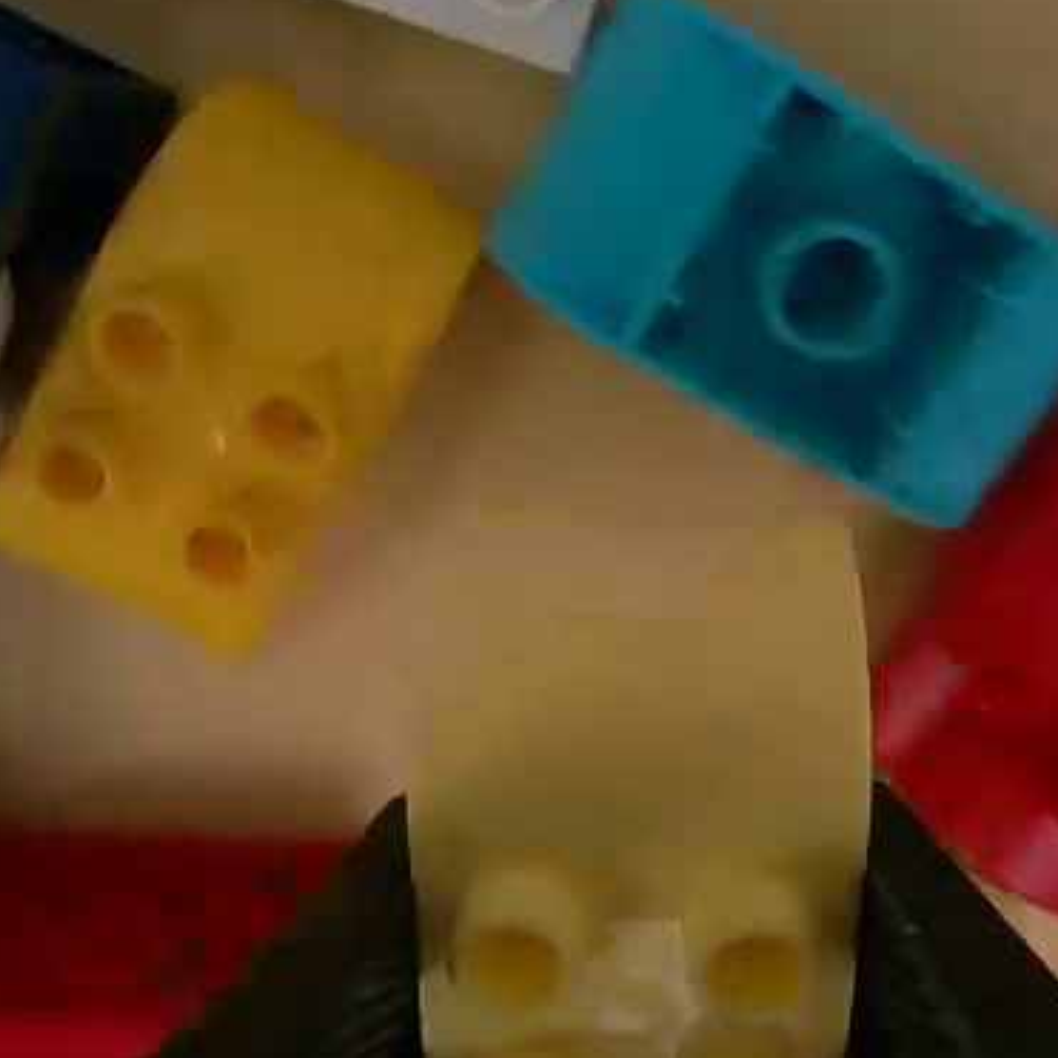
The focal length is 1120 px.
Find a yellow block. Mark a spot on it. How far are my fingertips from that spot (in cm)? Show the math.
Where the fingertips would meet: at (646, 851), depth ≈ 9.5 cm
Yellow block: at (269, 295), depth ≈ 11.2 cm
Ahead = object depth − fingertip depth = 11.2 − 9.5 = 1.7 cm
Right of the fingertips ≈ -3.8 cm
Down from the fingertips ≈ -5.0 cm
Total distance = √(ahead² + right² + down²) = √(1.7² + (-3.8)² + (-5.0)²) = 6.5 cm
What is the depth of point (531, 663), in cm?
7.6
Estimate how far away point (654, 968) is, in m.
0.076
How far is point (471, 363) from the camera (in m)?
0.135
